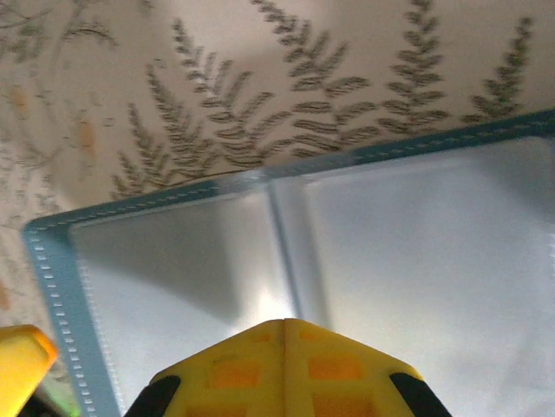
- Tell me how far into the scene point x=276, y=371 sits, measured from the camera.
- Approximately 6.5 cm
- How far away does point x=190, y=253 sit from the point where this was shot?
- Approximately 10.6 cm
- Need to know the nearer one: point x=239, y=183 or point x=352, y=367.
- Point x=352, y=367
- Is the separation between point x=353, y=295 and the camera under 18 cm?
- Yep
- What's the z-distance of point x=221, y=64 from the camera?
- Approximately 10.4 cm
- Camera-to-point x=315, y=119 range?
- Approximately 9.3 cm
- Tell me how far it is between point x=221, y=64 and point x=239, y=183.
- Approximately 3.9 cm
